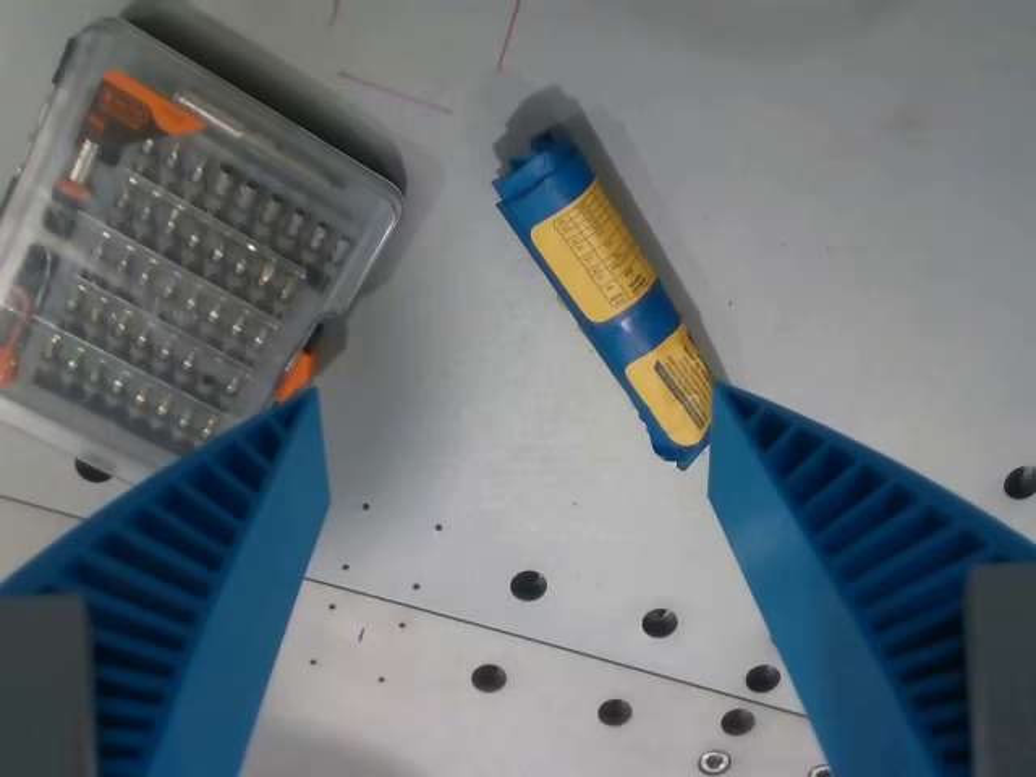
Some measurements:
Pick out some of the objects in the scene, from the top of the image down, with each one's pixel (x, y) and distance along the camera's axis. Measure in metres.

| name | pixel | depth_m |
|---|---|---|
| blue cylindrical package | [551, 196] | 0.372 |
| clear plastic screwdriver bit case | [170, 242] | 0.393 |

